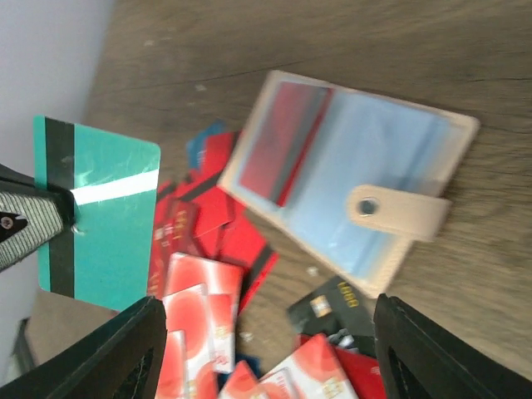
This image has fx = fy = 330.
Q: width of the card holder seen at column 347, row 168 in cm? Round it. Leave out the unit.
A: 10
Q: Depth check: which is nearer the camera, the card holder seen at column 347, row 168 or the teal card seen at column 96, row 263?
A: teal card
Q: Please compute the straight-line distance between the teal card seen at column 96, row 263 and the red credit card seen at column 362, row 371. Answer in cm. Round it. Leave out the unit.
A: 15
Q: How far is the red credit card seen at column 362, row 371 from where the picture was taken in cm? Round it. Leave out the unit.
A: 17
